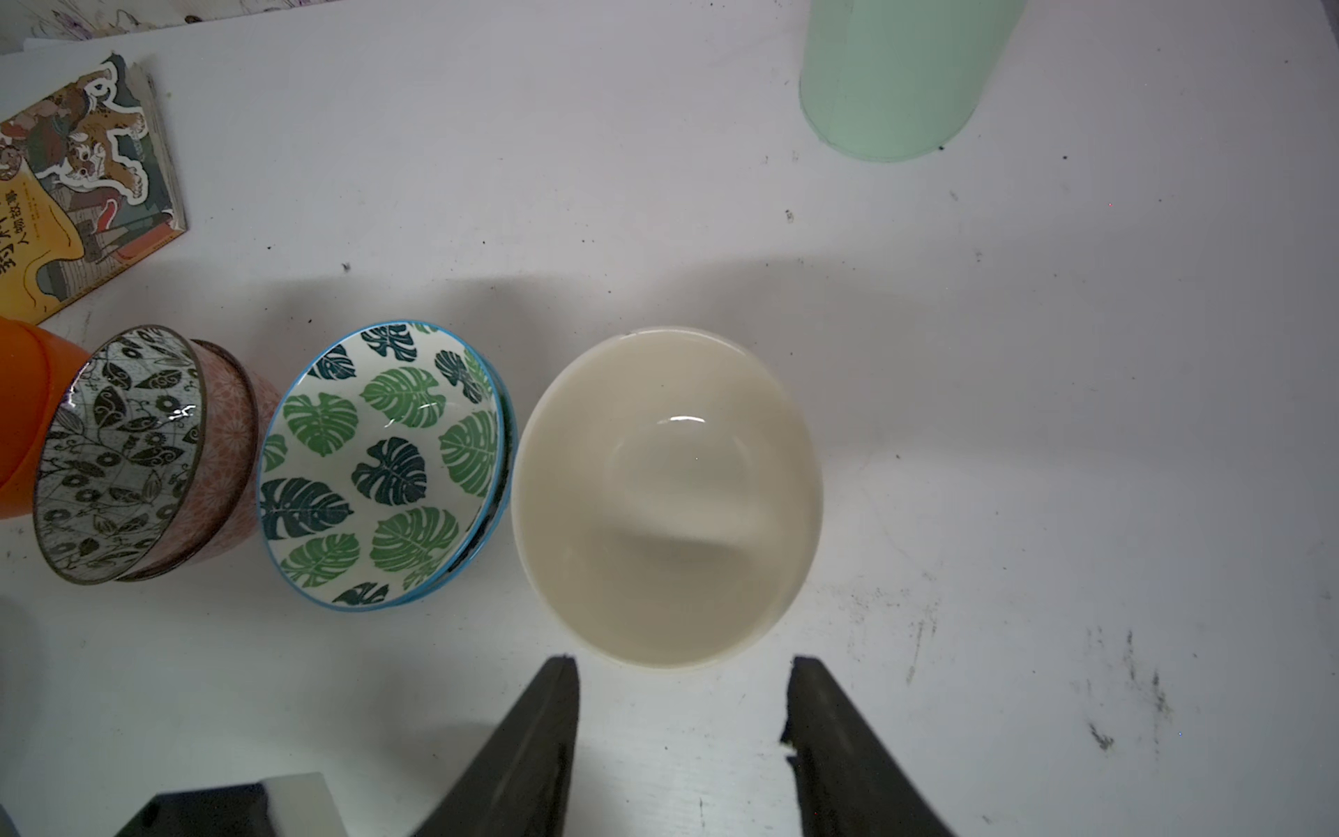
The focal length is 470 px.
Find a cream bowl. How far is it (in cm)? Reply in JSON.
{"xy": [667, 500], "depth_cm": 22.0}
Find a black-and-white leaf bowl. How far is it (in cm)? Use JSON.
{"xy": [115, 457], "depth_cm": 25.9}
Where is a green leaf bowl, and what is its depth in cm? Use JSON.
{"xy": [377, 464], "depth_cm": 25.6}
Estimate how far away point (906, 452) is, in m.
0.242
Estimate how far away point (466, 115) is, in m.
0.335
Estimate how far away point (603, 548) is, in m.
0.205
